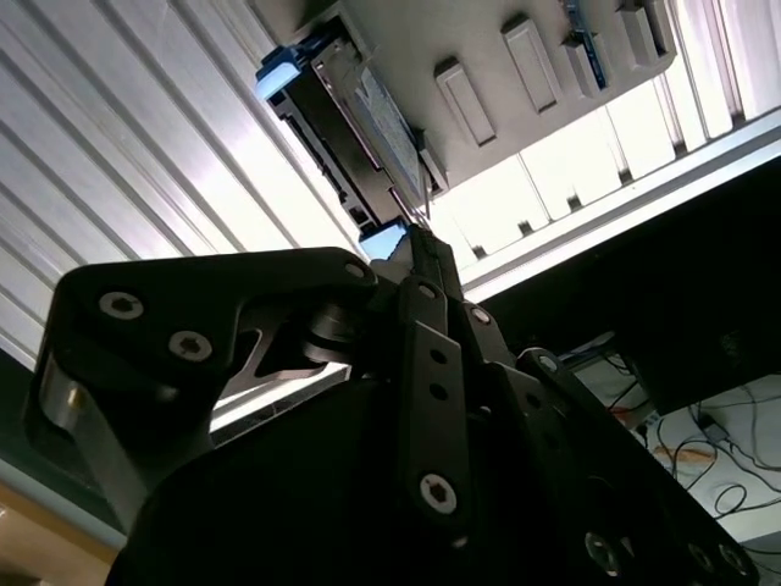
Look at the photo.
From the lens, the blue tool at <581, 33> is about 278 millimetres away.
